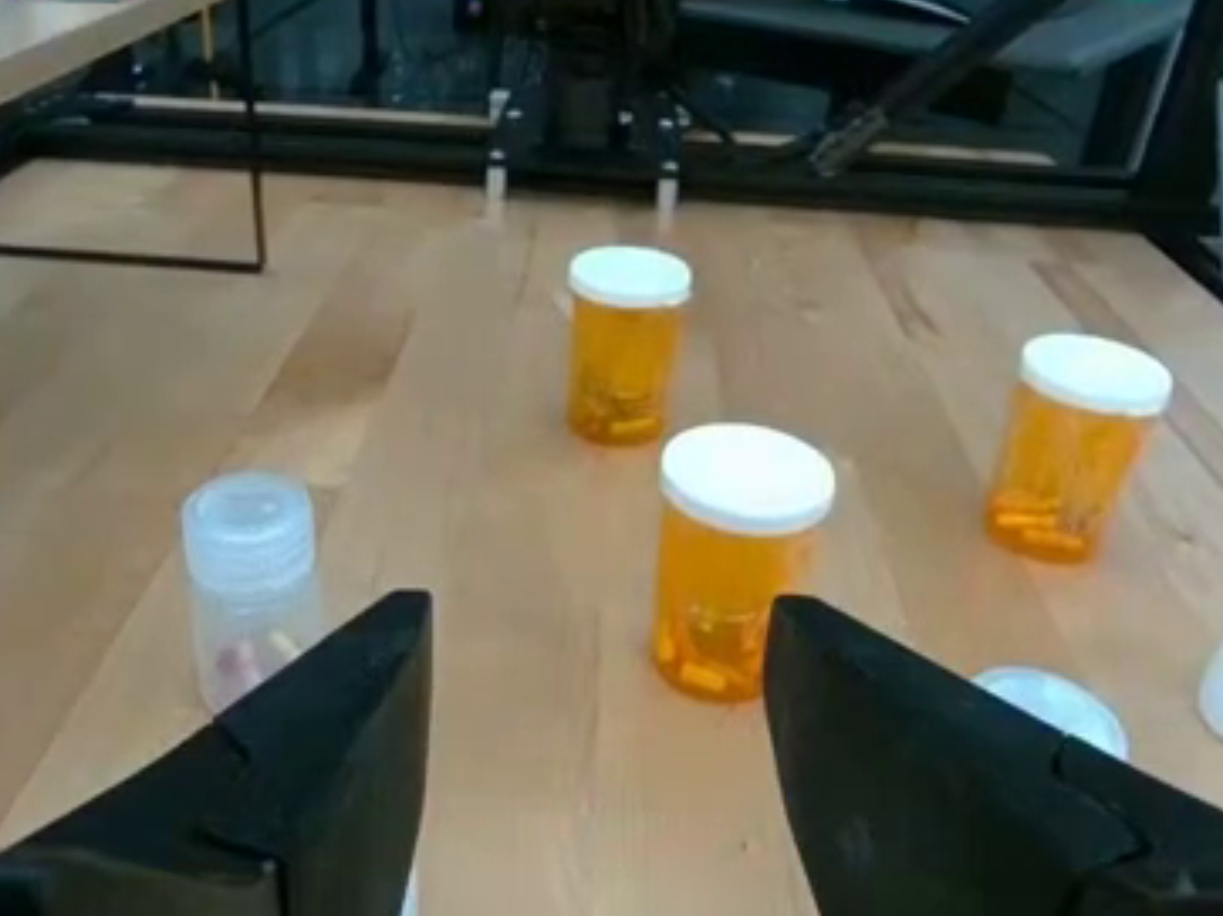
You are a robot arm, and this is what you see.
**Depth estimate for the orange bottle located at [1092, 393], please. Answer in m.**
0.341 m or so.

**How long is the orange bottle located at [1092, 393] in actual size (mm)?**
74 mm.

